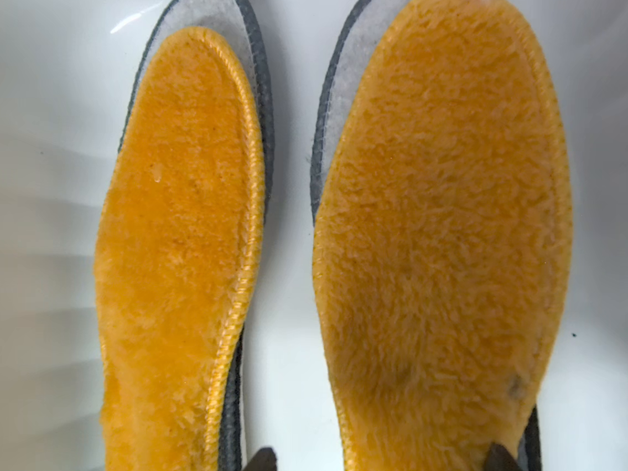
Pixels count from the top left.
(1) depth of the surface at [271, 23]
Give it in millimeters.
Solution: roughly 158 millimeters
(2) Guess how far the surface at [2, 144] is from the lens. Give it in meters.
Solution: roughly 0.167 meters
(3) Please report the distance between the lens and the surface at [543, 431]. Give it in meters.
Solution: roughly 0.116 meters
